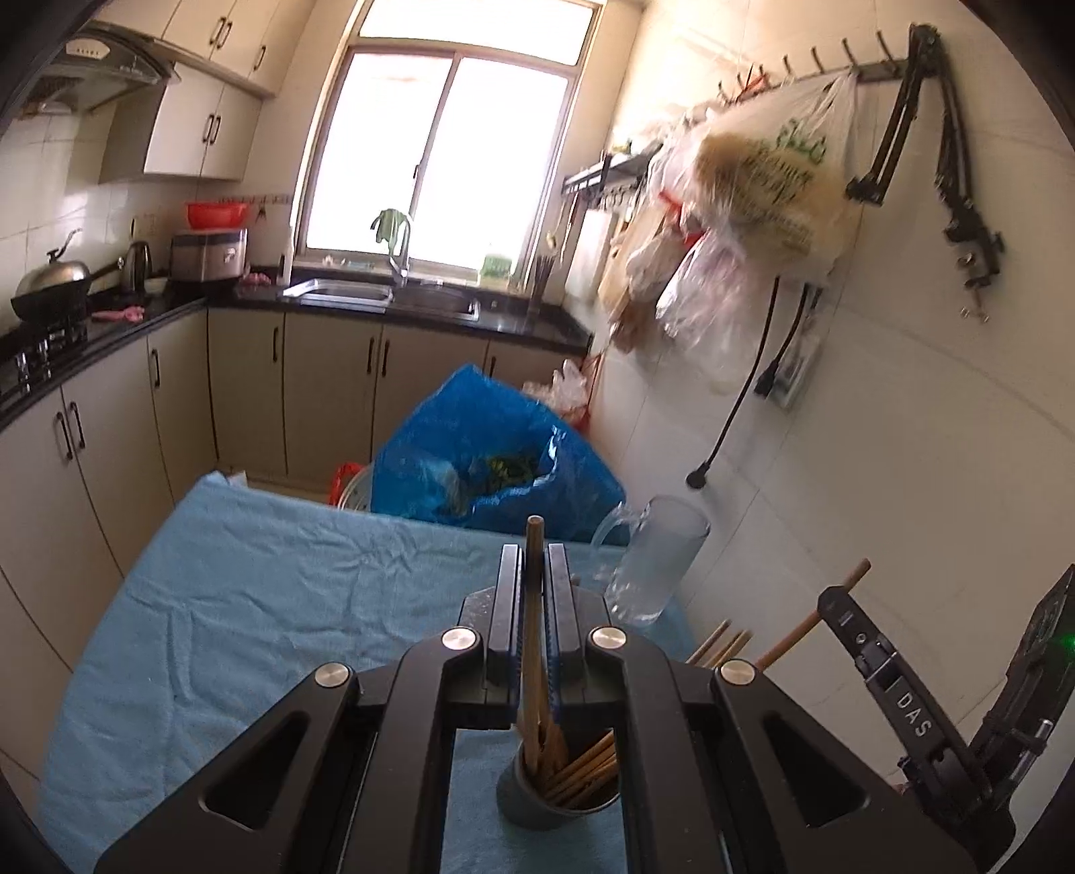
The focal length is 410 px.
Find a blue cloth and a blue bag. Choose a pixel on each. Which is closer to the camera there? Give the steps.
Blue cloth: pixel (252, 587), depth: about 36.2 cm
Blue bag: pixel (435, 471), depth: about 74.9 cm
Comparison: 36.2 < 74.9
Closer to the camera: blue cloth
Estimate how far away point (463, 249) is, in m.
1.77
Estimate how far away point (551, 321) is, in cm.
169.3
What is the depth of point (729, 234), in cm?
44.4
